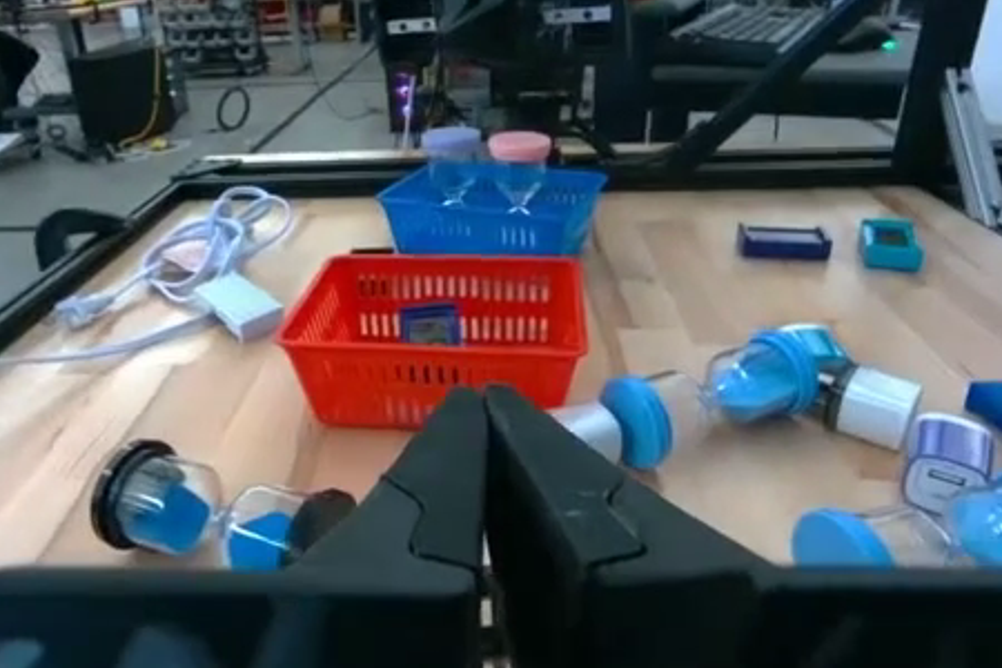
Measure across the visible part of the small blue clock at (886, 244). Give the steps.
Actual size ~ 4.1 cm
Edge pixels: (860, 244), (920, 244)
Size in the image = 920 - 860 = 60 px
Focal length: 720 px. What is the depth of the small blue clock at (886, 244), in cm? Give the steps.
Depth = focal length * actual size / size in the image = 720 * 4.1 / 60 = 49.2 cm
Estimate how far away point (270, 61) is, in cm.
550.2
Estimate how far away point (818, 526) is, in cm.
25.7
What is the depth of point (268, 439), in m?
0.379
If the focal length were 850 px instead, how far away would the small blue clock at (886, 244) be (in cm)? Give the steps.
Depth = focal length * actual size / size in the image = 850 * 4.1 / 60 = 58.1 cm
